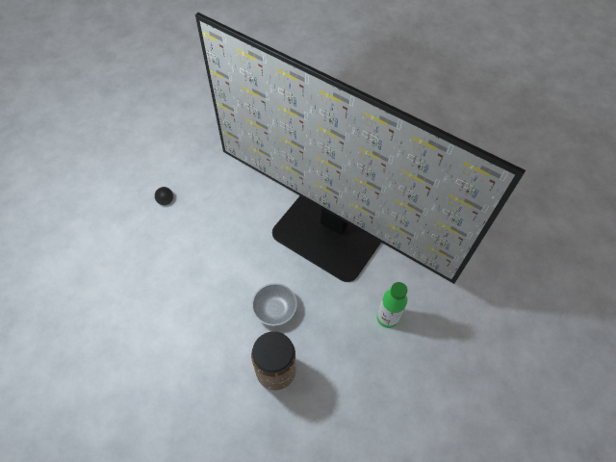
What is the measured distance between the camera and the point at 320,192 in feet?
3.37

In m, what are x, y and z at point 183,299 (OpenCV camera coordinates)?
(-0.261, 0.144, 1.060)

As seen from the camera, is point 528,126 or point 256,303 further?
point 528,126

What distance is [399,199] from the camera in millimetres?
886

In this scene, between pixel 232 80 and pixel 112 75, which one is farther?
pixel 112 75

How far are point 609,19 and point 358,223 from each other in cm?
114.8

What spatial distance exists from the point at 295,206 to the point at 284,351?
1.294 feet

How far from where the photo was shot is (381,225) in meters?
0.98

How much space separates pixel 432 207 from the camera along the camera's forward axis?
84.8cm

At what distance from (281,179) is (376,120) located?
1.162ft

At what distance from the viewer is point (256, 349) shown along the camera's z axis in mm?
880

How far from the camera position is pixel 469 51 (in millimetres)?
1459

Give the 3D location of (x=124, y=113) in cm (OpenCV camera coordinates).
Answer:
(-47.9, -30.8, 132.2)

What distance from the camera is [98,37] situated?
4.821 ft

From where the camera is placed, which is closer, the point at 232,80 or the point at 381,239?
the point at 232,80

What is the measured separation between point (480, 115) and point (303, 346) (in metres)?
0.78

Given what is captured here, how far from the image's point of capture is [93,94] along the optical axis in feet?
4.44
